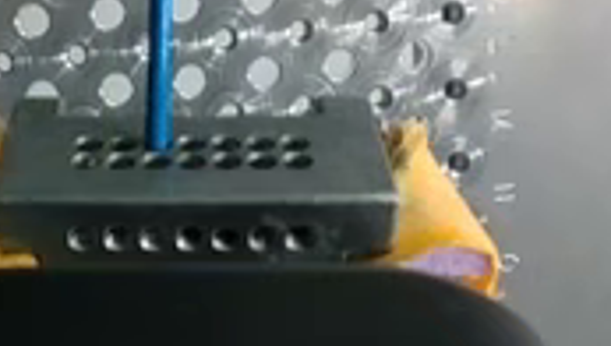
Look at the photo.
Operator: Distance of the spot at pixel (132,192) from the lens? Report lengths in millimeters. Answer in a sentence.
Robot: Its depth is about 112 millimeters.
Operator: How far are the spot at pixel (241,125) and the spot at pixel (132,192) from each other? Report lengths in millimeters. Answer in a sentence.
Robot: I get 17 millimeters.
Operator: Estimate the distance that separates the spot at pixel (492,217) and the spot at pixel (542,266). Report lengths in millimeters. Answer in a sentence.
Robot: I'd say 21 millimeters.
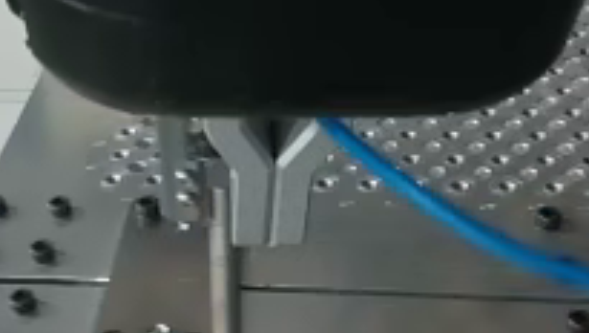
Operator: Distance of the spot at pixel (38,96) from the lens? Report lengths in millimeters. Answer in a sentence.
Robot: Its depth is about 470 millimeters.
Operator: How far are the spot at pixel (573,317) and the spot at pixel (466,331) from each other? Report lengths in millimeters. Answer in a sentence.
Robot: I get 39 millimeters.
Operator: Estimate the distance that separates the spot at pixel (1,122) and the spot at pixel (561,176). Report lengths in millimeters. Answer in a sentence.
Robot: I'd say 1474 millimeters.
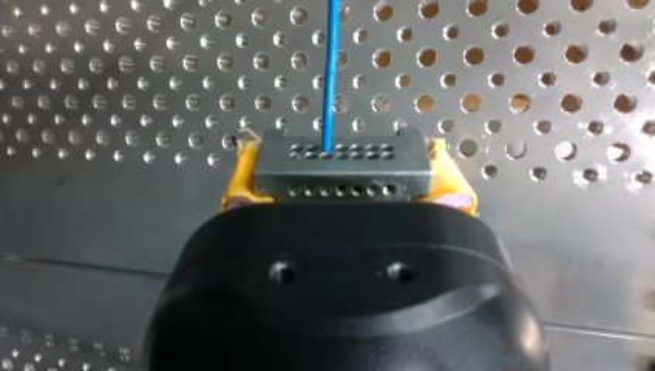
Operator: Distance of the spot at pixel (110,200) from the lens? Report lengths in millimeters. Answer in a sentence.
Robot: Its depth is about 272 millimeters.
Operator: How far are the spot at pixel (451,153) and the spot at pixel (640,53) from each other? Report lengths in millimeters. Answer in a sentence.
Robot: I get 82 millimeters.
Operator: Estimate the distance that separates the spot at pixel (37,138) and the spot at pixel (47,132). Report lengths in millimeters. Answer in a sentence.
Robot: I'd say 8 millimeters.
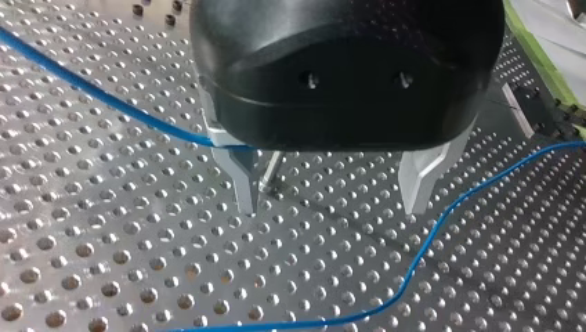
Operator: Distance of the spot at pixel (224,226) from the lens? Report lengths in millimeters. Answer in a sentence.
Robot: Its depth is about 274 millimeters.
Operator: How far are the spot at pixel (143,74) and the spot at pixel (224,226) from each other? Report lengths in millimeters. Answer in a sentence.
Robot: I get 157 millimeters.
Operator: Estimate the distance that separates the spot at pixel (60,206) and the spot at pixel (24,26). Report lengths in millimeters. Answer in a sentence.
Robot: I'd say 181 millimeters.
